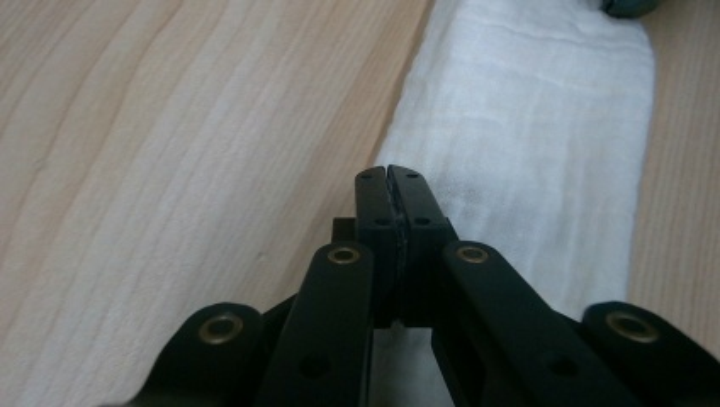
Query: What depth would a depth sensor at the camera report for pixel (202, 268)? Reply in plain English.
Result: I'd estimate 10.8 cm.
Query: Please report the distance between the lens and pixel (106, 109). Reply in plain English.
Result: Roughly 12.0 cm.
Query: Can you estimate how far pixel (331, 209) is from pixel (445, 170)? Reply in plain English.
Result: Somewhere around 3.9 cm.
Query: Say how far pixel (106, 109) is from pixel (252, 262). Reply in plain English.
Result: About 7.1 cm.
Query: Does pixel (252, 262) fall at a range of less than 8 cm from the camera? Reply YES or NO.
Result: NO
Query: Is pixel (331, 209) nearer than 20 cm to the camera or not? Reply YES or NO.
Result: YES
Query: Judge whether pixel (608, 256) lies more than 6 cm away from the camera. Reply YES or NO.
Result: YES
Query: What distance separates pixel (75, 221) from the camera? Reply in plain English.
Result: The camera is 11.0 cm from pixel (75, 221).
